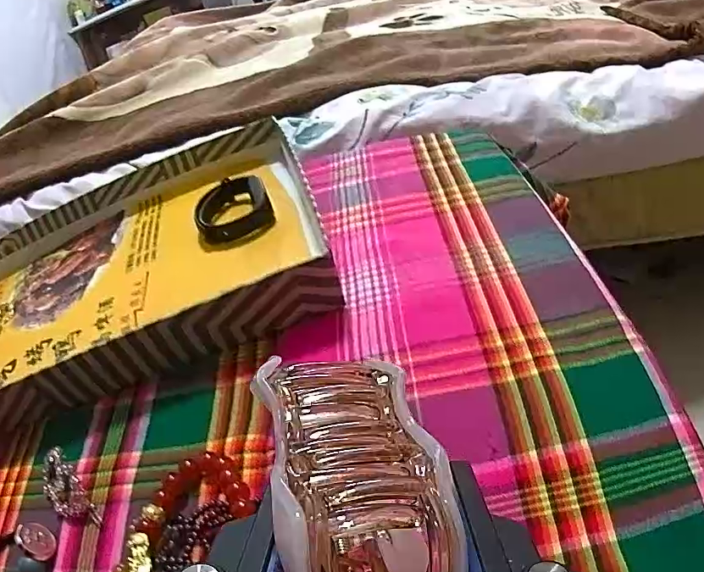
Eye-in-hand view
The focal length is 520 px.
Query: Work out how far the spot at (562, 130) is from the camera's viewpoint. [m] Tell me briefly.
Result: From the lens, the spot at (562, 130) is about 0.582 m away.
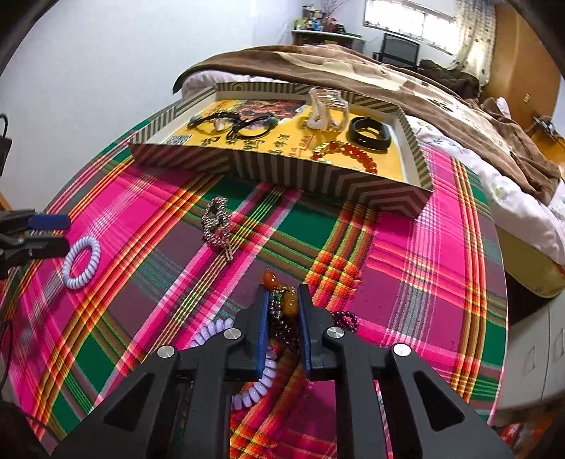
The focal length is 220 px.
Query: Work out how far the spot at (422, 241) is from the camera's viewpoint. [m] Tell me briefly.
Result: From the lens, the spot at (422, 241) is about 0.157 m away.
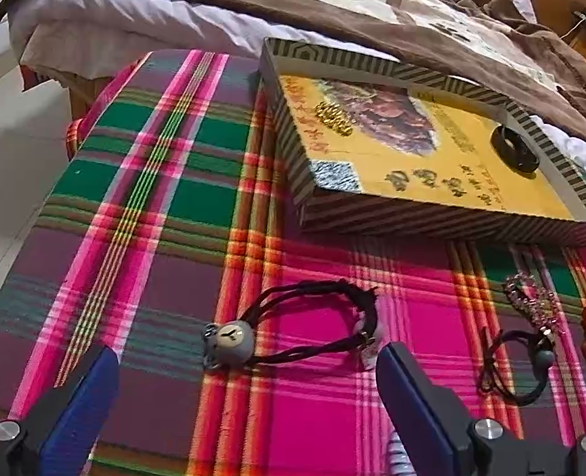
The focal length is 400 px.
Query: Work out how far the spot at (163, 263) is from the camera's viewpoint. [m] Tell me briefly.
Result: From the lens, the spot at (163, 263) is about 0.196 m away.
